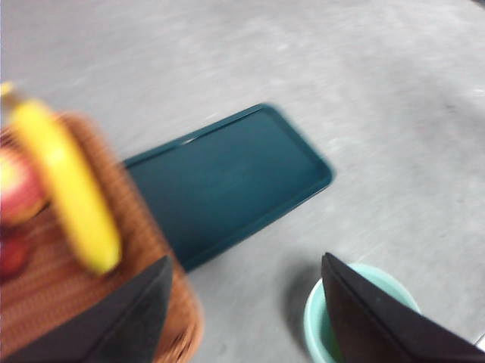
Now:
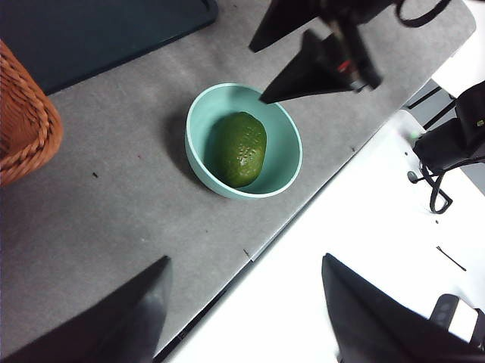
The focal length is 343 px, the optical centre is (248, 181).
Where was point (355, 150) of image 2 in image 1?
out of view
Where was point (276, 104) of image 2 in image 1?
hidden
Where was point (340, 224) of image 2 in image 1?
out of view
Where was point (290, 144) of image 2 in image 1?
hidden
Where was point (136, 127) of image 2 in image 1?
[260, 297]
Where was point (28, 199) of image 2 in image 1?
out of view
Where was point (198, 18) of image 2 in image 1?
[318, 184]
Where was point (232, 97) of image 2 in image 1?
hidden
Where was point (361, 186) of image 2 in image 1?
out of view
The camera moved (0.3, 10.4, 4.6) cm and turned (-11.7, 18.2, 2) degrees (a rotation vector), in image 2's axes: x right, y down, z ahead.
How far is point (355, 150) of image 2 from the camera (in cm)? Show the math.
In image 1: out of view, so can't triangulate
Depth by eye ≈ 46.3 cm
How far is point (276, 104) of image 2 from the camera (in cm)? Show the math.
In image 1: hidden, so can't triangulate
Depth by eye ≈ 35.7 cm
